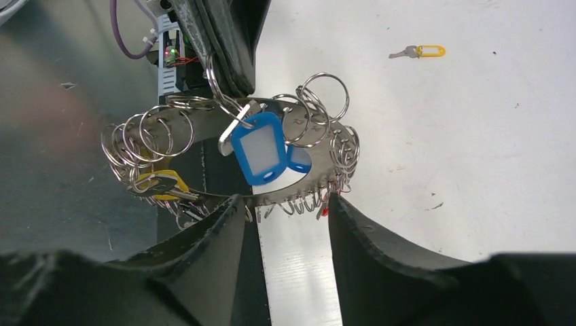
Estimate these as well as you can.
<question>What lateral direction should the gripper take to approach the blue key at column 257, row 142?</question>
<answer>left</answer>
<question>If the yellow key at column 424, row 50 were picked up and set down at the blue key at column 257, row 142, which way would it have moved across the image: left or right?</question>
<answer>left</answer>
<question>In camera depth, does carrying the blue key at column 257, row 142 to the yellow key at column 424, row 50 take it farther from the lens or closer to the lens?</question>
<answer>farther</answer>
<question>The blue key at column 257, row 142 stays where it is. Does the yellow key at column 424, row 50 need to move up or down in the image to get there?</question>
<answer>down</answer>
